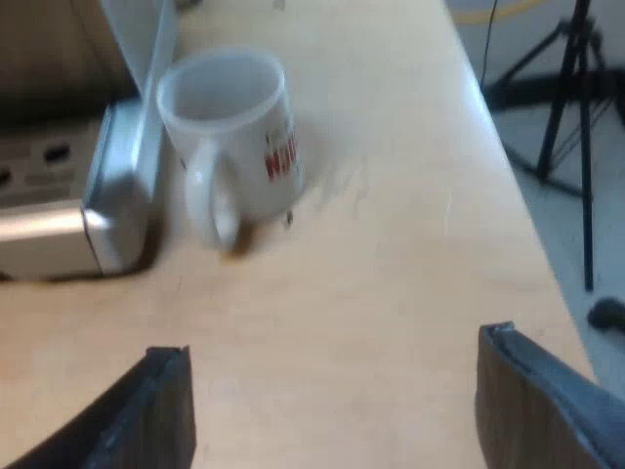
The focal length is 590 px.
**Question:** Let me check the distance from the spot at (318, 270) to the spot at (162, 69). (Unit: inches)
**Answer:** about 9.5 in

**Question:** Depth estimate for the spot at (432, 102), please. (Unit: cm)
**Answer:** about 49.9 cm

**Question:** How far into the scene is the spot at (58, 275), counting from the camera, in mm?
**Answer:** about 404 mm

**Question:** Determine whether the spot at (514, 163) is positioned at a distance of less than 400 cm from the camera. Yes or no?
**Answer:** yes

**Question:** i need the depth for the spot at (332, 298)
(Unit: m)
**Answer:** about 0.383 m

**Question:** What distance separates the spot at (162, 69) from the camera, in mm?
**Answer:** about 510 mm

